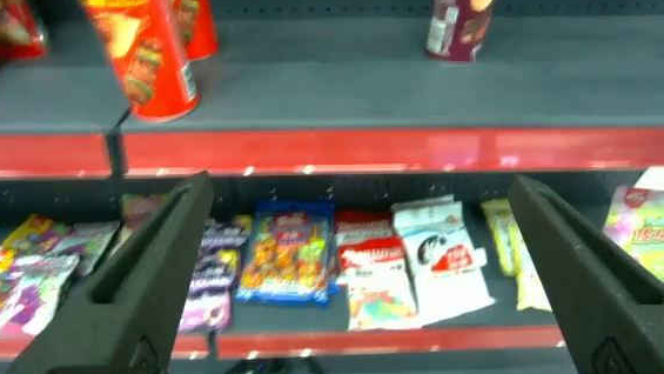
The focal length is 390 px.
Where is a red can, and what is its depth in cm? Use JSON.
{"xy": [129, 9], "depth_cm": 30.5}
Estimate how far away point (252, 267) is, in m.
0.702
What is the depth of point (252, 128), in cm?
36.2
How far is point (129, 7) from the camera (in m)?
0.305
